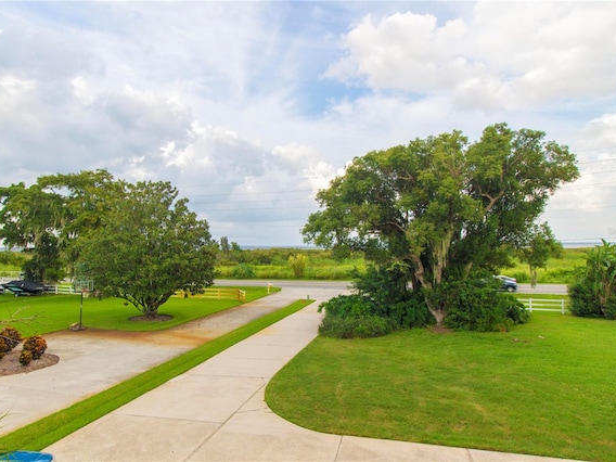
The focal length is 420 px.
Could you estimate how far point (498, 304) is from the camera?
15296mm

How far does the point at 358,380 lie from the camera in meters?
9.72

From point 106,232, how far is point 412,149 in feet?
46.7

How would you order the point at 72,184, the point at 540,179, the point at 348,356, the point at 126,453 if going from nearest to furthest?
1. the point at 126,453
2. the point at 348,356
3. the point at 540,179
4. the point at 72,184

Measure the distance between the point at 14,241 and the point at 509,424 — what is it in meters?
34.9

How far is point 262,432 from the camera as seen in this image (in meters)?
6.95

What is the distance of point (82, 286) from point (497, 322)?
57.4 ft

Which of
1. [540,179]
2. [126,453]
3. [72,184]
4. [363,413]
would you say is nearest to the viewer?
[126,453]

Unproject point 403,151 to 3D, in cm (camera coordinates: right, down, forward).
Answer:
(340, -282, 1491)

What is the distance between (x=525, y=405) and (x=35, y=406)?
978cm

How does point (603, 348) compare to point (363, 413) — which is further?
point (603, 348)

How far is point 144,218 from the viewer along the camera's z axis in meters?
19.7

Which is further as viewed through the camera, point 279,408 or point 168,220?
point 168,220

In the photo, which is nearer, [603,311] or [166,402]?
[166,402]

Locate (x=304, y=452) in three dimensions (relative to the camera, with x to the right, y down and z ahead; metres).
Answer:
(-0.06, 3.28, 6.18)

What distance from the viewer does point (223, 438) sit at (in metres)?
6.70

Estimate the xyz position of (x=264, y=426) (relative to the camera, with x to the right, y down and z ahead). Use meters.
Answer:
(-0.76, 3.37, 7.17)

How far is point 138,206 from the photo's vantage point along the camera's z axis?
19896 millimetres

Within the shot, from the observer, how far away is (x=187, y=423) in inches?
288

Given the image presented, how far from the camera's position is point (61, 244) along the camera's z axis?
101 ft

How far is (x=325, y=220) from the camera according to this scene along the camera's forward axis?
15.5m

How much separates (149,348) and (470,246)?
11.9 metres

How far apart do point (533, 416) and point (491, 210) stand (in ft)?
31.1
